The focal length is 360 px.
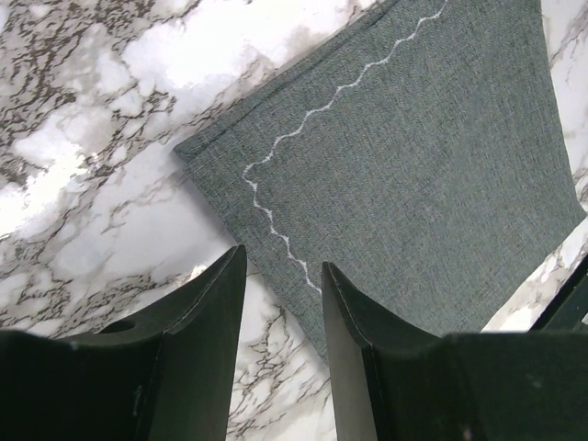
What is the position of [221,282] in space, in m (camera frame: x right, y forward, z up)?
(-0.024, 0.114, -0.018)

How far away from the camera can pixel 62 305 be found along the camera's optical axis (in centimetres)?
16.8

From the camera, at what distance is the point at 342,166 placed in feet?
0.716

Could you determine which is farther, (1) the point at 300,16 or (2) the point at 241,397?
(2) the point at 241,397

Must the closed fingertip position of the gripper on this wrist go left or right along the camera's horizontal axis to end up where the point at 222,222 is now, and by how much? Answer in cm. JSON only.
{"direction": "left", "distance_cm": 3.3}

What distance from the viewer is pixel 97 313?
0.175 m

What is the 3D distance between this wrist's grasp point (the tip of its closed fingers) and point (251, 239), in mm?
56

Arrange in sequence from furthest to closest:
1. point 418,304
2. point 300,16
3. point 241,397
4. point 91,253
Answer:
point 418,304, point 241,397, point 300,16, point 91,253

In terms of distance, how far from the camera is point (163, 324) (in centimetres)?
8.1

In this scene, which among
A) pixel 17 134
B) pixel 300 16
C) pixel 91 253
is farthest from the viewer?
pixel 300 16

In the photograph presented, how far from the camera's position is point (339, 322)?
85 mm

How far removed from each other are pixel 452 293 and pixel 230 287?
0.714 feet

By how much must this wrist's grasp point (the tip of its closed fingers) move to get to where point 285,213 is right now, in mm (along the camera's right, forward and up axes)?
(0, 59, 25)

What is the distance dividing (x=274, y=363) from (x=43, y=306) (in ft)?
0.424

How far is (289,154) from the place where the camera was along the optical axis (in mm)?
201

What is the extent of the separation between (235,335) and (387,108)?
0.166 meters

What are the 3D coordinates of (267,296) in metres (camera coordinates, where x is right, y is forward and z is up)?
(-0.017, 0.215, -0.043)

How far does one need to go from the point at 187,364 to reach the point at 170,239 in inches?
4.79

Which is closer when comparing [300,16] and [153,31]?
[153,31]

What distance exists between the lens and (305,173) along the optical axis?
20.9 centimetres

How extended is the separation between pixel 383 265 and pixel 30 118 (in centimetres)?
20.8

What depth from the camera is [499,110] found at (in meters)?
0.260

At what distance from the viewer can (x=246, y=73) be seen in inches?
7.21

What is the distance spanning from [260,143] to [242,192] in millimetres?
28

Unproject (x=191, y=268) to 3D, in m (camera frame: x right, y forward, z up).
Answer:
(-0.056, 0.191, -0.023)

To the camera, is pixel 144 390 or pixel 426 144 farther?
pixel 426 144

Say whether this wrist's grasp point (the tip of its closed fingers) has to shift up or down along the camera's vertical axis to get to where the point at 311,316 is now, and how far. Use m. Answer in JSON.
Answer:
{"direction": "down", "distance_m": 0.039}
